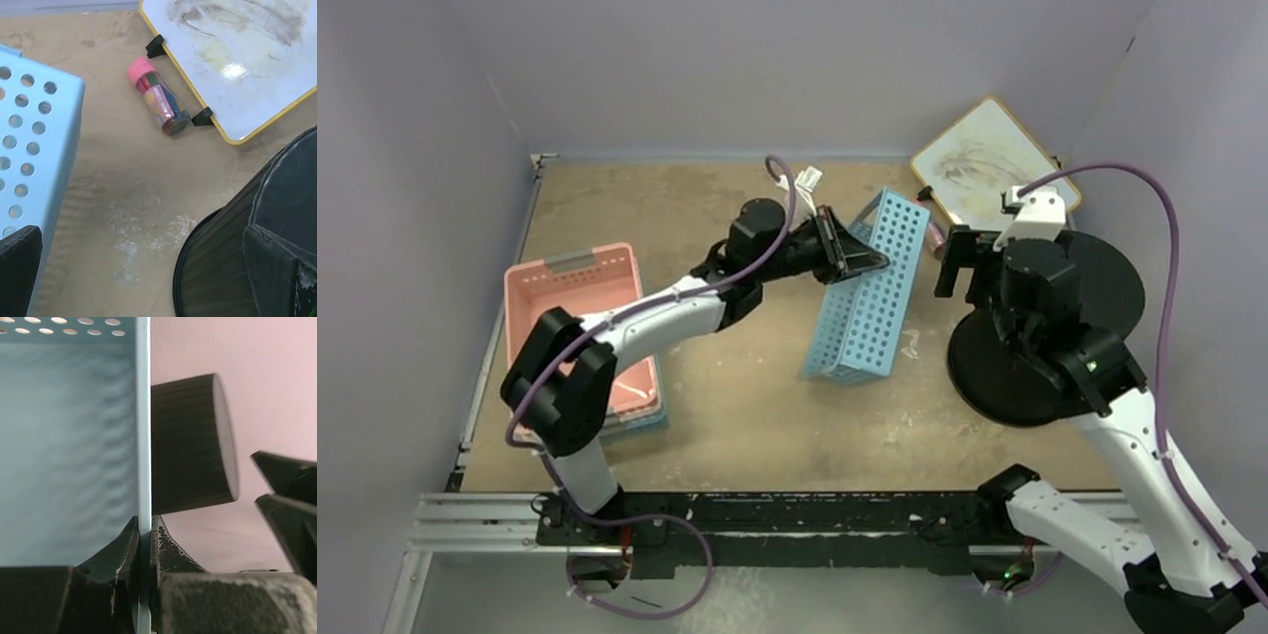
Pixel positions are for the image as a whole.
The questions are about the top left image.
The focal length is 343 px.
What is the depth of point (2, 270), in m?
0.111
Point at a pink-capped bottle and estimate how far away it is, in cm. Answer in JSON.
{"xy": [160, 96], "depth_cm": 48.1}
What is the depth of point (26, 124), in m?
0.226
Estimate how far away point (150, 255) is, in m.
0.452
